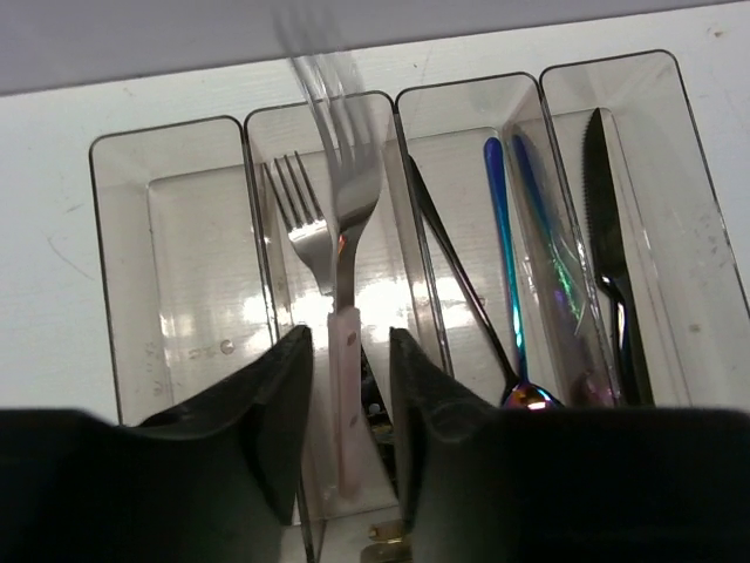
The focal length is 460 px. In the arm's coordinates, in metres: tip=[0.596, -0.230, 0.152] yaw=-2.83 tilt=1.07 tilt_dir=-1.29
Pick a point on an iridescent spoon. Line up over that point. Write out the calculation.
Iridescent spoon: pixel (527, 395)
Spot straight below the gripper: (347, 353)
Gap right in the picture ≈ 0.107 m
Gap up in the picture ≈ -0.025 m
Picture right, in the arm's axes = (cos(yaw), sin(yaw)) = (cos(-2.83), sin(-2.83)) = (-0.952, -0.307)
Picture up, in the arm's axes = (-sin(yaw), cos(yaw)) = (0.307, -0.952)
Move = gap right · picture right + gap up · picture up = 0.107 · (-0.952, -0.307) + (-0.025) · (0.307, -0.952) = (-0.110, -0.009) m
Goal = tip + move = (0.596, -0.230) + (-0.110, -0.009) = (0.486, -0.239) m
Distance to move = √((-0.110)² + (-0.009)²) = 0.110 m
Lined up already (within 0.02 m)? 0.110 ≥ 0.02, so no
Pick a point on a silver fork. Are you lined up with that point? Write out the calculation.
Silver fork: pixel (308, 233)
Spot straight below the gripper: (347, 353)
Gap right in the picture ≈ -0.024 m
Gap up in the picture ≈ 0.072 m
Picture right, in the arm's axes = (cos(yaw), sin(yaw)) = (cos(-2.83), sin(-2.83)) = (-0.952, -0.307)
Picture up, in the arm's axes = (-sin(yaw), cos(yaw)) = (0.307, -0.952)
Move = gap right · picture right + gap up · picture up = -0.024 · (-0.952, -0.307) + 0.072 · (0.307, -0.952) = (0.045, -0.061) m
Goal = tip + move = (0.596, -0.230) + (0.045, -0.061) = (0.641, -0.291) m
Distance to move = √(0.045² + (-0.061)²) = 0.076 m
Lined up (within 0.02 m)? 0.076 ≥ 0.02, so no
